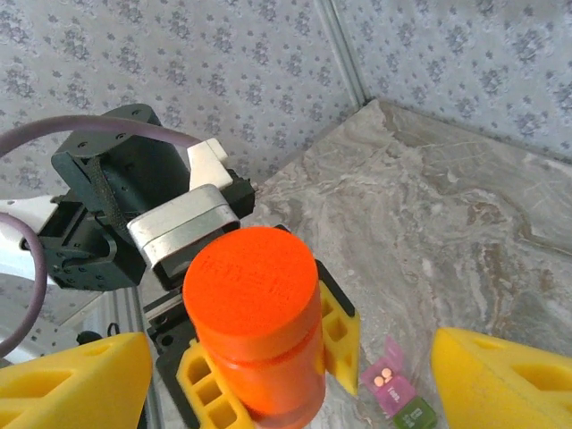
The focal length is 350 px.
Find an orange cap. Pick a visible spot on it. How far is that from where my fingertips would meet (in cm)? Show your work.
Where the fingertips would meet: pixel (291, 347), depth ≈ 9.3 cm
Orange cap: pixel (251, 292), depth ≈ 12.4 cm
Ahead = object depth - fingertip depth = 12.4 - 9.3 = 3.1 cm
Right of the fingertips ≈ -1.4 cm
Down from the fingertips ≈ -0.8 cm
Distance = sqrt(ahead^2 + right^2 + down^2) = sqrt(3.1^2 + (-1.4)^2 + (-0.8)^2) = 3.5 cm
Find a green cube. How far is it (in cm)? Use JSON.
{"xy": [416, 416], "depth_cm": 36.5}
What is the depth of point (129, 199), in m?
0.225
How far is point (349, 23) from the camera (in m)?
0.765
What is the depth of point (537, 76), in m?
0.477
